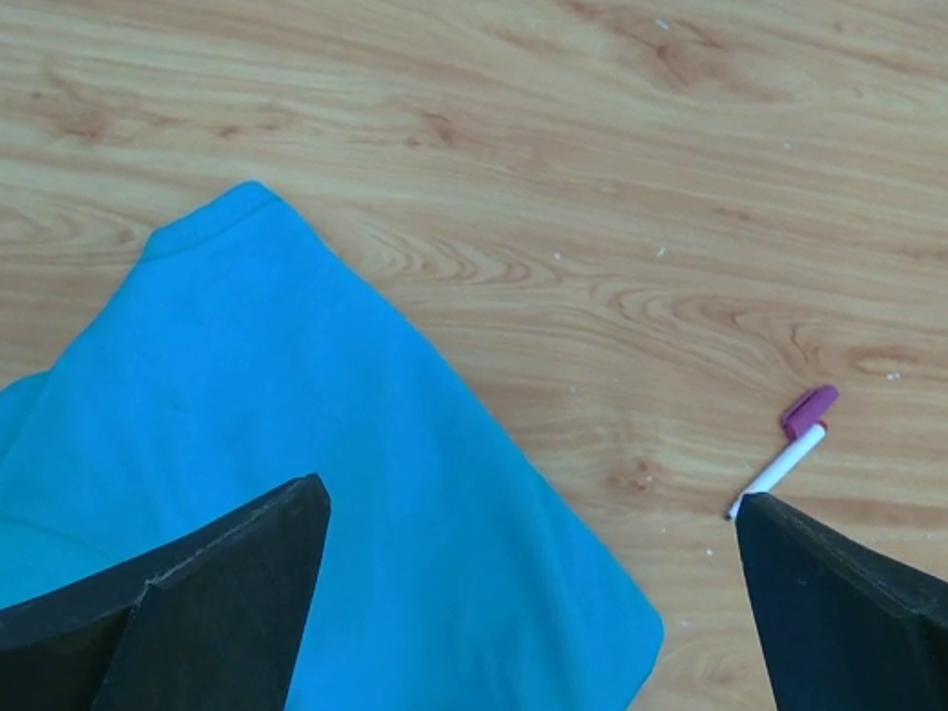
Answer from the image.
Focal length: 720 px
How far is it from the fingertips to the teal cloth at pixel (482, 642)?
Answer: 19 centimeters
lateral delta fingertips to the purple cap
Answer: right 16 centimeters
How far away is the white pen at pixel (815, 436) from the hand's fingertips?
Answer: 30 centimeters
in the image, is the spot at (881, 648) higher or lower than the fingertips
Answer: lower
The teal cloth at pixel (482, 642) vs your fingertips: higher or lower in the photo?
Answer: lower
